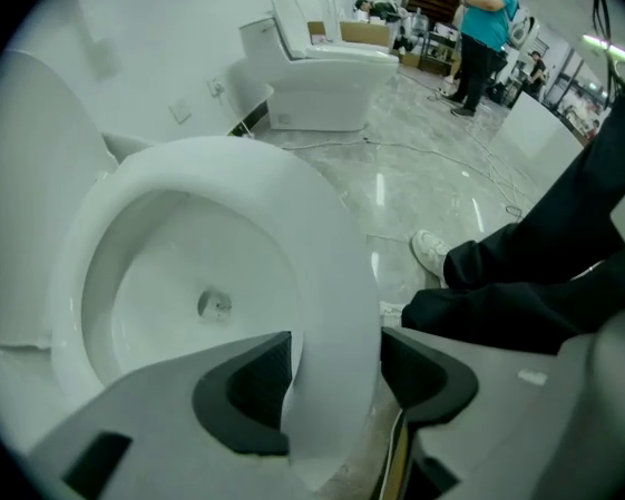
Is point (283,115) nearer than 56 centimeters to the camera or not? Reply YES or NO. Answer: NO
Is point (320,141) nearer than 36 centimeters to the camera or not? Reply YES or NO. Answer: NO
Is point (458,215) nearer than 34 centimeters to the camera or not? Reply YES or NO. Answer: NO
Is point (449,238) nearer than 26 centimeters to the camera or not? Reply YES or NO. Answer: NO
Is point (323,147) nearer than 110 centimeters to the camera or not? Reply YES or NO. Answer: YES
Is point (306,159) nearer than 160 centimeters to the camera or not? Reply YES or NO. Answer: YES
